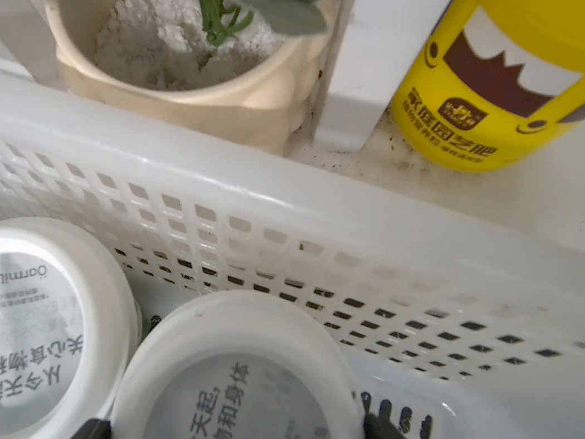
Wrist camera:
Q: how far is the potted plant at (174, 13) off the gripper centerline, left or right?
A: Something like 0.028 meters to the left.
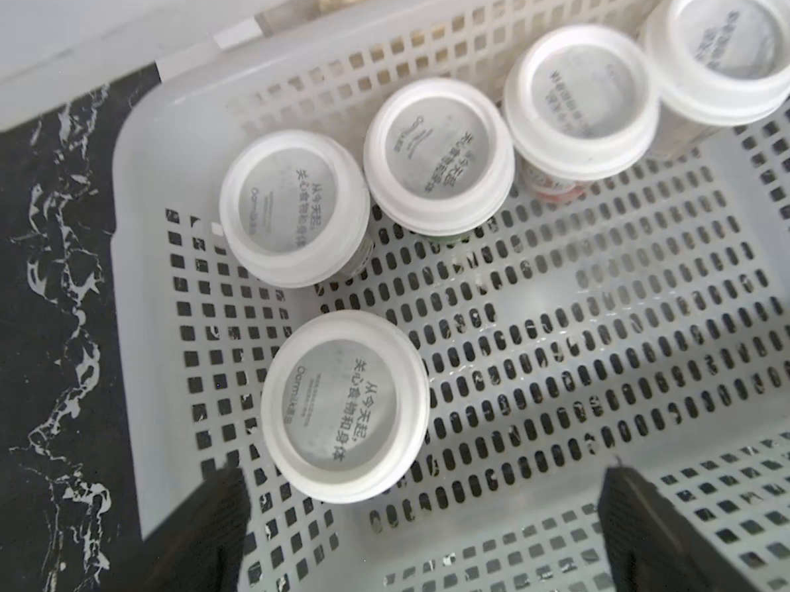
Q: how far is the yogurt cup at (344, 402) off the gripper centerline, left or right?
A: Something like 0.033 meters to the left.
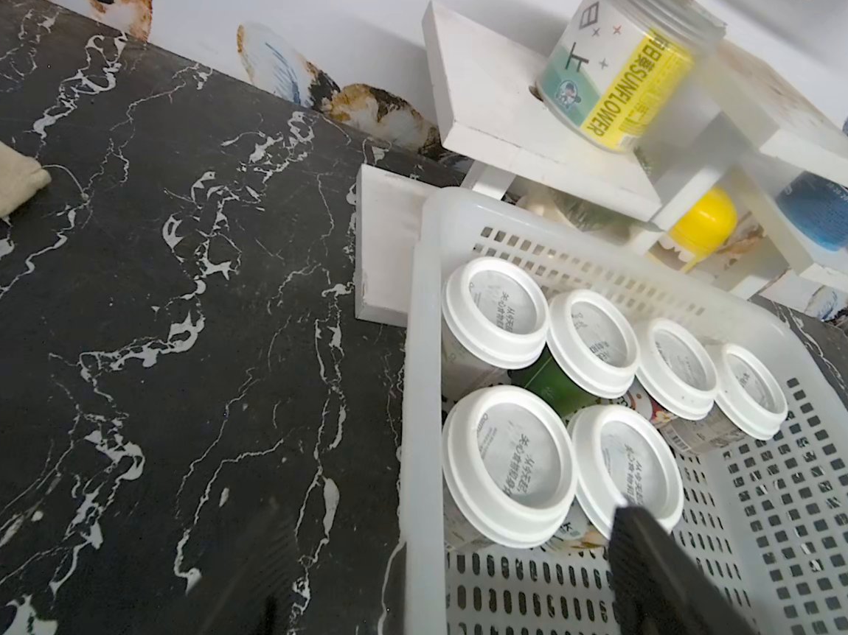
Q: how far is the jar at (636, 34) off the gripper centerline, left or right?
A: Something like 0.103 meters to the right.
